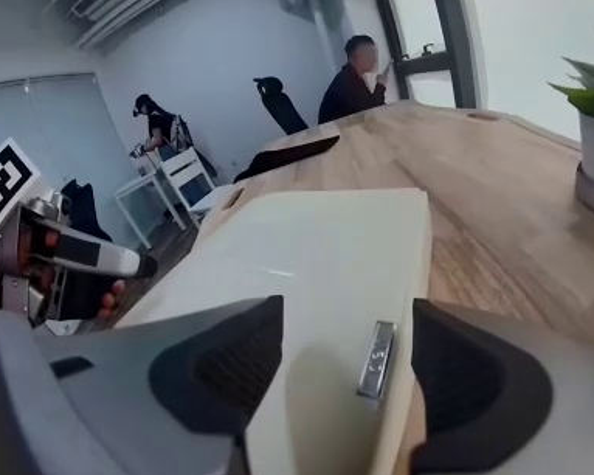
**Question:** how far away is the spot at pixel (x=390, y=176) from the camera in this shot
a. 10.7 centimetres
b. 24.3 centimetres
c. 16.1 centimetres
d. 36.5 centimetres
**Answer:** d.

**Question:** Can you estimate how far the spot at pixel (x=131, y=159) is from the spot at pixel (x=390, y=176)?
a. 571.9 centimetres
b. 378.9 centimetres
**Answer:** b.

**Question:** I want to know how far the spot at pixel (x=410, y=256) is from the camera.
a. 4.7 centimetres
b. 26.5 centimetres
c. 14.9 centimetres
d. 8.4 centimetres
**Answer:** c.

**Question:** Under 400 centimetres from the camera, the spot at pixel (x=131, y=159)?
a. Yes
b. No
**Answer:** a.

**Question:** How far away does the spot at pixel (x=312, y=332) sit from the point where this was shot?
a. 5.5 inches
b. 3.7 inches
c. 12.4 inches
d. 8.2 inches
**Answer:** a.

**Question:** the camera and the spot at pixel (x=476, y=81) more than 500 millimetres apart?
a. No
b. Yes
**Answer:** b.

